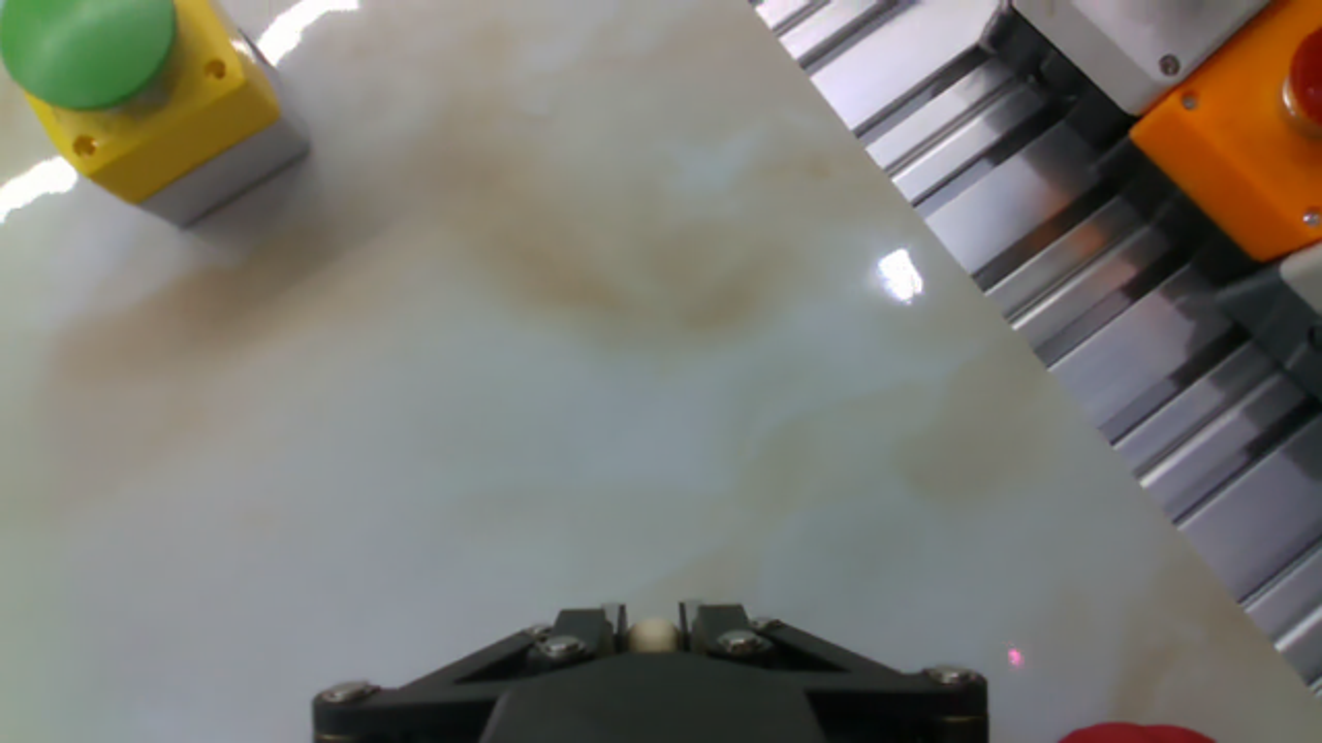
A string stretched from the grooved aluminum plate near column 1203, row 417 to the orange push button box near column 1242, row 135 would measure 11.4 centimeters.
